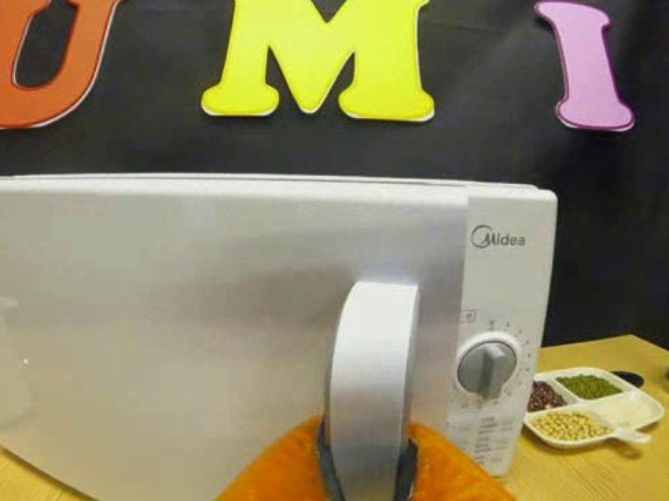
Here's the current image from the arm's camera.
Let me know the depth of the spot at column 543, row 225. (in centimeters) 21.9 centimeters
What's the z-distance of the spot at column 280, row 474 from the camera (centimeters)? 10.1 centimeters
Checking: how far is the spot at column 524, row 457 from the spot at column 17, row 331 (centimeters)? 37.0 centimeters
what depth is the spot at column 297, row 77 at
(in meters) 0.588 meters
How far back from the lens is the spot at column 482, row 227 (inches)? 8.6 inches
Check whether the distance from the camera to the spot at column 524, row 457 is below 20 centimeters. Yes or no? no
